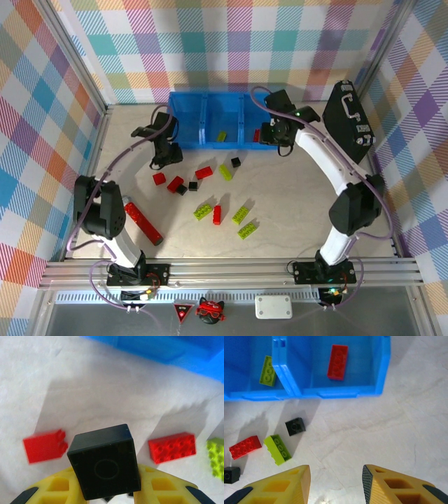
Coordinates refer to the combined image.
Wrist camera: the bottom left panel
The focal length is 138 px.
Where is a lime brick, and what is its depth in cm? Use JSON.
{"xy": [217, 456], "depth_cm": 20.4}
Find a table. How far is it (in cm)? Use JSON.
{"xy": [105, 395], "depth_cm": 19.2}
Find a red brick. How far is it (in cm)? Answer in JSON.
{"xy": [44, 446], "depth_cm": 16.0}
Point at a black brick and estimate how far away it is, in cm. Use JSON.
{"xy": [104, 458], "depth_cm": 6.6}
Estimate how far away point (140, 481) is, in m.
0.069
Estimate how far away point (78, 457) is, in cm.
6.6
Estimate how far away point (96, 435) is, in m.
0.077
